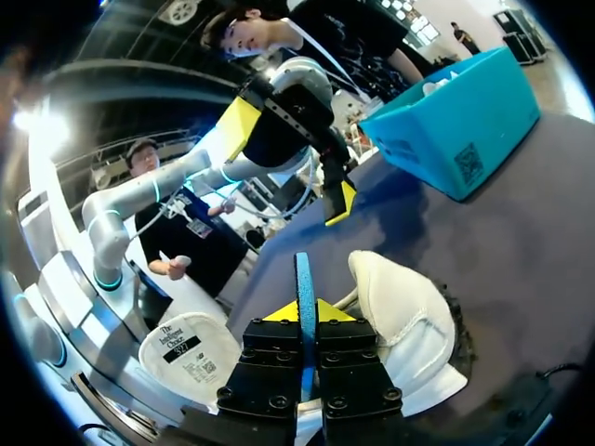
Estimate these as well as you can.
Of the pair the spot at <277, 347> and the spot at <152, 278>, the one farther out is the spot at <152, 278>.
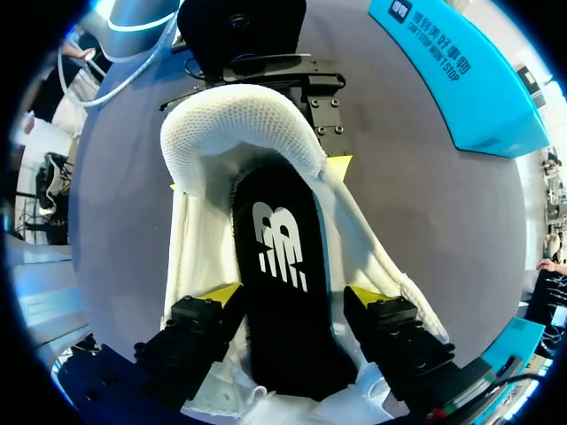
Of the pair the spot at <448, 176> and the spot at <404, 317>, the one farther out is the spot at <448, 176>.
